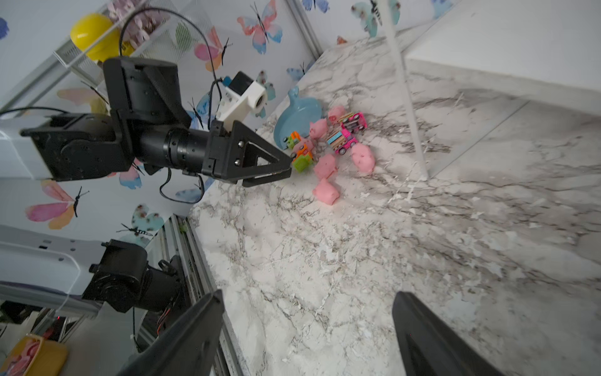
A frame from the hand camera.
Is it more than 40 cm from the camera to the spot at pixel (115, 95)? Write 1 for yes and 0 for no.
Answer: 0
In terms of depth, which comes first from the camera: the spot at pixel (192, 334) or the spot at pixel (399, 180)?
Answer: The spot at pixel (192, 334)
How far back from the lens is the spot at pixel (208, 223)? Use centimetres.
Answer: 53.3 cm
